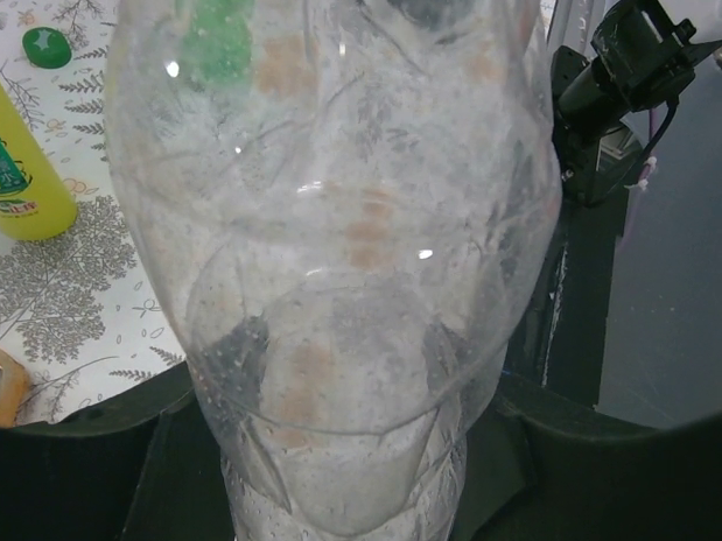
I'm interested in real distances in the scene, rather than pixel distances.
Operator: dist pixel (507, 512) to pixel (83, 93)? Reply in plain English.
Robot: My estimate is 400mm.
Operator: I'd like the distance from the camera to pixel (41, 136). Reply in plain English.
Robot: I'd estimate 322mm.
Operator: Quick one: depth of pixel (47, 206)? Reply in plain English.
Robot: I'd estimate 275mm.
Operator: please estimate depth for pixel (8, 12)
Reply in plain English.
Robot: About 348mm.
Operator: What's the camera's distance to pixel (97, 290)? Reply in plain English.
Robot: That's 299mm.
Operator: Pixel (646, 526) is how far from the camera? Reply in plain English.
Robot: Approximately 44mm.
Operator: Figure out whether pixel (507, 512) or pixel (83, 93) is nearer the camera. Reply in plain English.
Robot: Pixel (507, 512), I think.
